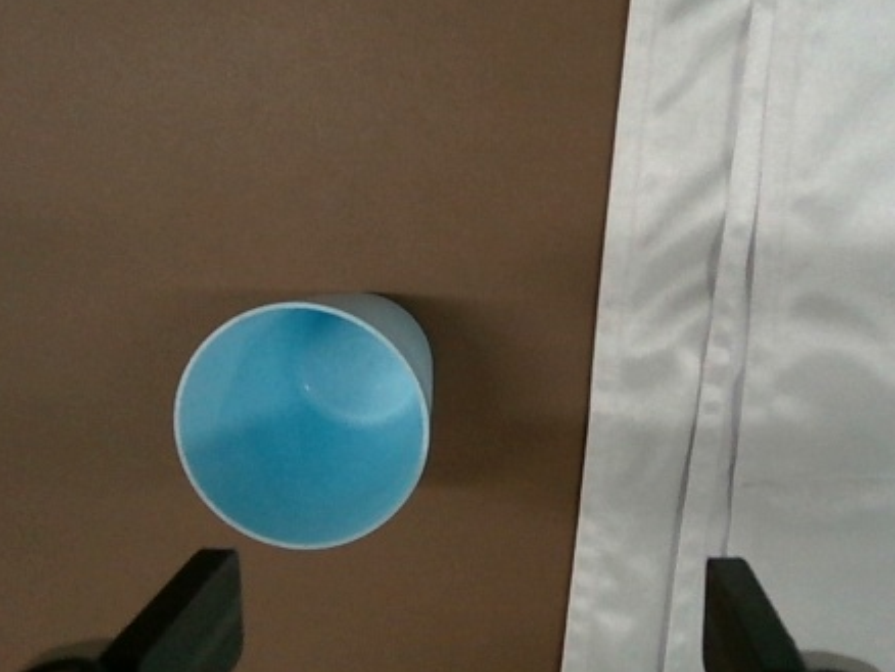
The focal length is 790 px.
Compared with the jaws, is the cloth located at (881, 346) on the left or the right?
Right
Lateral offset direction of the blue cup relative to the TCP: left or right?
Left
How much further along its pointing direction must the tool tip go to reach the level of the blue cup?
5.6 in
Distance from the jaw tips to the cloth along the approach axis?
5.8 in
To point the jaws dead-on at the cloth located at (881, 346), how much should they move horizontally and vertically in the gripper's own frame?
5.9 in right, 1.1 in up
